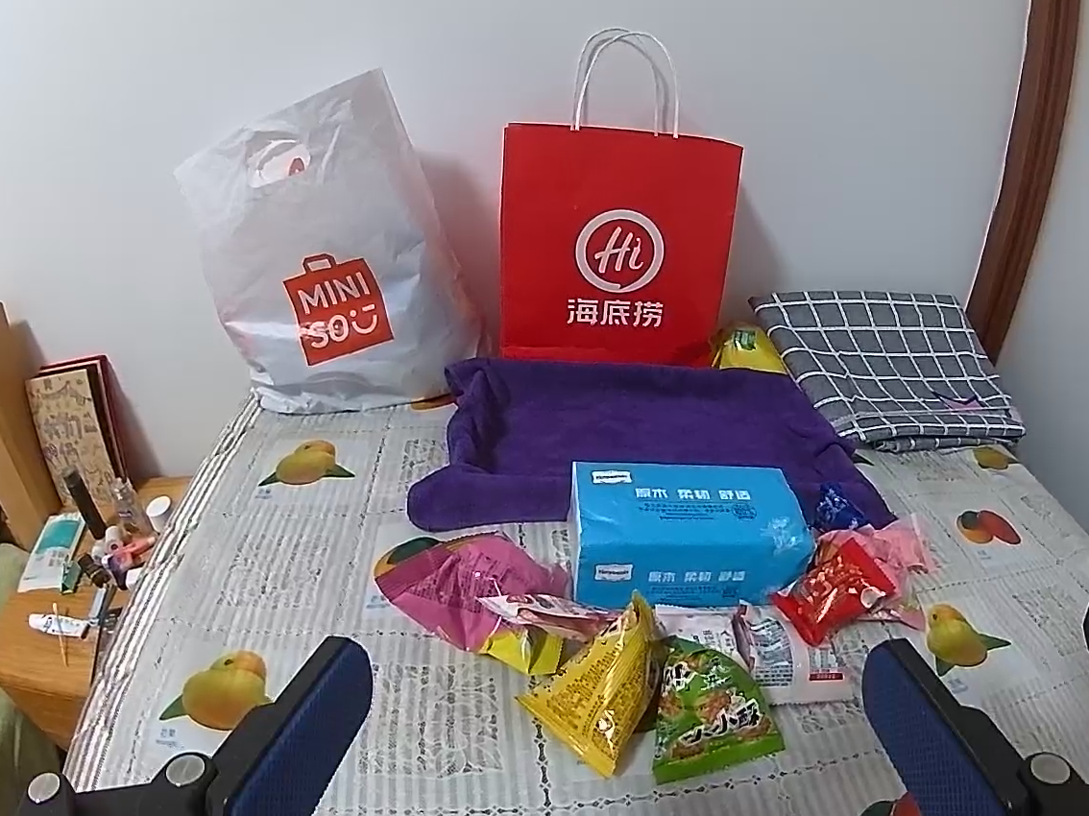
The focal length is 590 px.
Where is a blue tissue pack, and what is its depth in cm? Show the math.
Location: (667, 534)
Edge pixels: (572, 535), (810, 535)
Apparent size = 810 - 572 = 238 px
Physical size ≈ 15.4 cm
Distance = focal length * physical size / apparent size = 590 * 15.4 / 238 = 38.2 cm
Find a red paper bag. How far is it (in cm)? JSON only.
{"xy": [615, 222], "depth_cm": 52.1}
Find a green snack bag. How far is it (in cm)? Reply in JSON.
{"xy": [715, 720], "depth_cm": 27.7}
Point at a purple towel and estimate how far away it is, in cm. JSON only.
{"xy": [523, 420], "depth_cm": 55.5}
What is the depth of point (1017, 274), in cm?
68.8
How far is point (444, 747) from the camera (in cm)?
28.0
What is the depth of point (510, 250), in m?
0.524
